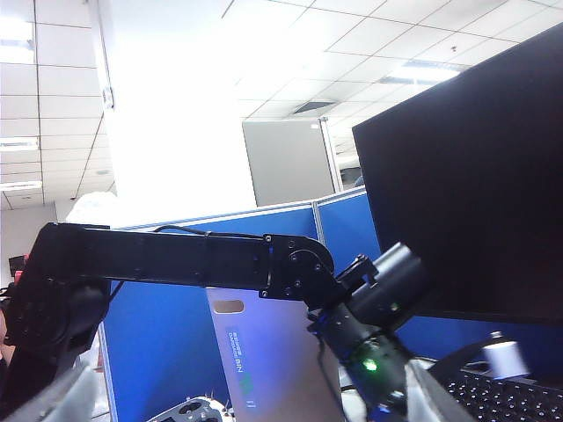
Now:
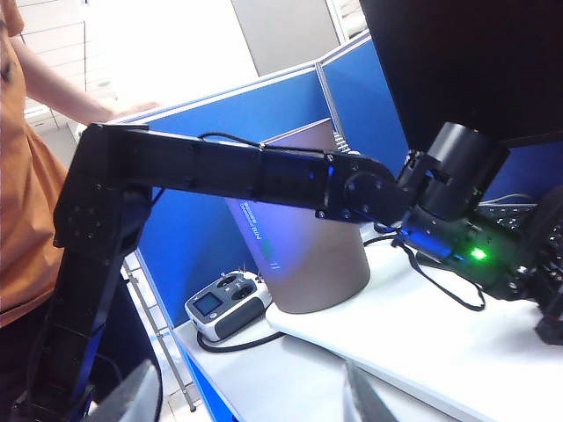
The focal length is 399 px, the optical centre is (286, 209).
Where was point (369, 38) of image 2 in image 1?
[364, 192]
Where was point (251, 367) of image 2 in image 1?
out of view
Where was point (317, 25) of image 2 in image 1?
[315, 163]
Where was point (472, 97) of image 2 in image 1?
[453, 268]
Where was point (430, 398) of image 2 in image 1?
out of view
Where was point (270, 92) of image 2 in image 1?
[269, 221]
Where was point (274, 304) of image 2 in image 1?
out of view
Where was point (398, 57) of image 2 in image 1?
[390, 220]
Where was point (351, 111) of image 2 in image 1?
[340, 250]
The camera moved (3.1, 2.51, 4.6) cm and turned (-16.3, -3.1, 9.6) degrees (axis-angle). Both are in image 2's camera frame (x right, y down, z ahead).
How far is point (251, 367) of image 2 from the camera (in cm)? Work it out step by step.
Same point in image 1: out of view, so can't triangulate
Estimated depth ≈ 60.8 cm
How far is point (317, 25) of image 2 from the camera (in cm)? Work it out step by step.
Same point in image 1: (315, 163)
Lens distortion: small
Corrected for the turn = (315, 163) rotated by (16.3, 3.1, -9.6) degrees = (321, 34)
Disparity in y = 34 - 25 = 9 px, too small to triangulate
Estimated depth ≈ 223.7 cm
